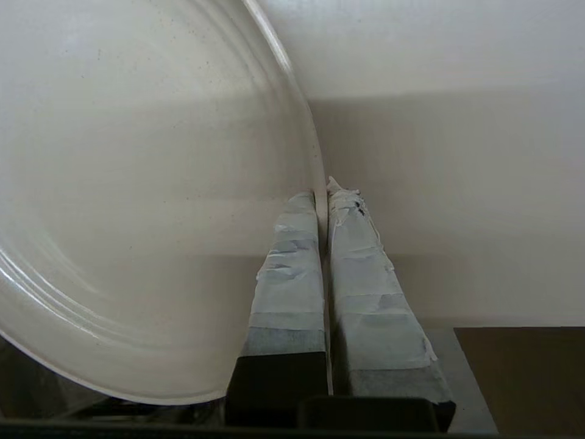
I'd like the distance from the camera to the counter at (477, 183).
6.7 in
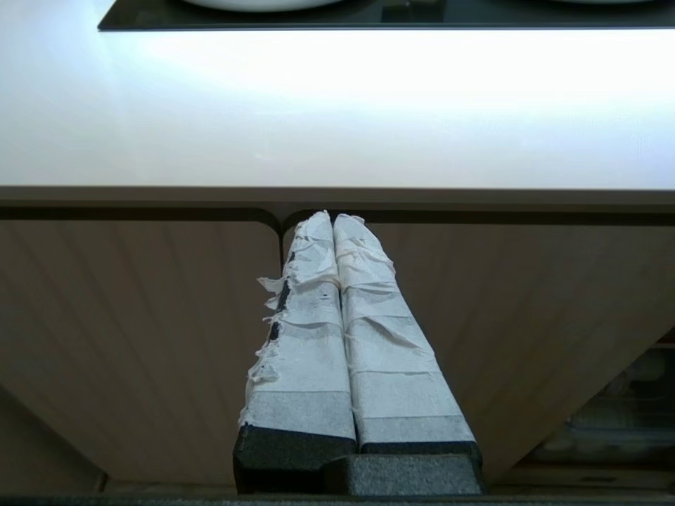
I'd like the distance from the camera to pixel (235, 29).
20.4 in
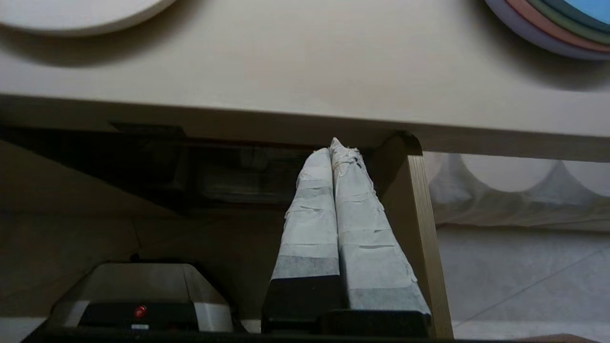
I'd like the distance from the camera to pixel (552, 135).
10.0 in
